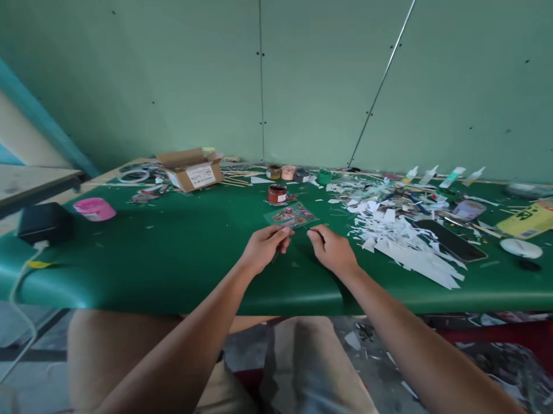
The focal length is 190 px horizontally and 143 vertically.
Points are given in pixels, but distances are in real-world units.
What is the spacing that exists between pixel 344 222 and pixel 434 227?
244mm

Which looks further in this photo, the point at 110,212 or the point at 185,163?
the point at 185,163

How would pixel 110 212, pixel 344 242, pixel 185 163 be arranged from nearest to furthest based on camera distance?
pixel 344 242
pixel 110 212
pixel 185 163

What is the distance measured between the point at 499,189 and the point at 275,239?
1.007 metres

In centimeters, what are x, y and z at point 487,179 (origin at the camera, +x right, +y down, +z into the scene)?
(98.0, -16.6, 80.9)

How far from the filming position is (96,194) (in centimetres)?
56.2

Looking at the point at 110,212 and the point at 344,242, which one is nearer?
the point at 344,242

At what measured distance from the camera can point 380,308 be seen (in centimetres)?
25.7

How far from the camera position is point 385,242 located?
0.414m

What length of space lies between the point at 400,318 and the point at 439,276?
0.182 m

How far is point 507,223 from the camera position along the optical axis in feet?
1.434

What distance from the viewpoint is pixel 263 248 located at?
0.322 m

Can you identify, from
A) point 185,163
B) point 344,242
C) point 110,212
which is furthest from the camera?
point 185,163

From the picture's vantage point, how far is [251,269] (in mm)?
304

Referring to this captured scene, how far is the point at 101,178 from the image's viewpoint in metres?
0.646

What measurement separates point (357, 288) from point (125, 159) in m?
1.203

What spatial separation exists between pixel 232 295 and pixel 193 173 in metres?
0.450

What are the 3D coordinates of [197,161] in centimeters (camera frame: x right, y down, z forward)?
(-24.5, -19.0, 61.2)

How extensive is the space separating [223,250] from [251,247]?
10.8cm

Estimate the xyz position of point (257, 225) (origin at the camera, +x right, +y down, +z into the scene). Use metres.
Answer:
(-0.044, 0.064, 0.463)

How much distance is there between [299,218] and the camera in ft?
1.592

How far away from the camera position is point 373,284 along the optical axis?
292mm
